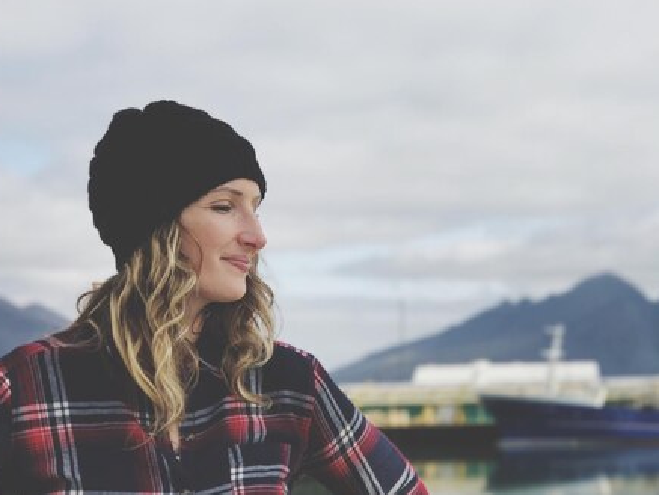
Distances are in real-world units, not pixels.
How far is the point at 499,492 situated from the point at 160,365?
2812 centimetres

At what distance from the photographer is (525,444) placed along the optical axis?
4124 centimetres

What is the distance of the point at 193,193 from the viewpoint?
5.00 ft

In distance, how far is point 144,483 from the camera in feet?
4.83

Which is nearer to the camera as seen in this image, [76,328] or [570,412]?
[76,328]

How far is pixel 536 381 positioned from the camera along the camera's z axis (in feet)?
180

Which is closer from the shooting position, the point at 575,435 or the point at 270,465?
the point at 270,465

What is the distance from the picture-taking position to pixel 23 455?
1.46 metres

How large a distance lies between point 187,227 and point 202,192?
0.16ft

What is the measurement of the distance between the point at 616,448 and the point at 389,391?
27.4 ft

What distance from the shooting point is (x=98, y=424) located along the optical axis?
4.89ft

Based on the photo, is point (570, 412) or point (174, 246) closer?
point (174, 246)

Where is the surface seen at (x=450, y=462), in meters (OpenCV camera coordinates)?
(3.71, 6.62, 36.43)

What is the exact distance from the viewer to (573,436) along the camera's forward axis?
4193cm

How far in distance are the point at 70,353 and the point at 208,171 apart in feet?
0.96

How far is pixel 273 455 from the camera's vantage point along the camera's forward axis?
1.56m

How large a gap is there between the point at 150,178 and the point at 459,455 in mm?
38273

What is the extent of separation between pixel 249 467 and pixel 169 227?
0.33 m

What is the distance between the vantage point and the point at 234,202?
1.57 m

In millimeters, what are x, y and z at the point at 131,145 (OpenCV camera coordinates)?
(-253, -130, 1530)

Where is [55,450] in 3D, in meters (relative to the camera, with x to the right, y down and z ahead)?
(-0.34, 0.25, 1.46)
